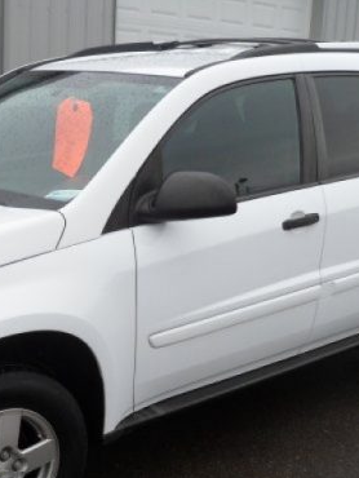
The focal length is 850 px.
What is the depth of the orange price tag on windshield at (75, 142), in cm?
348.2
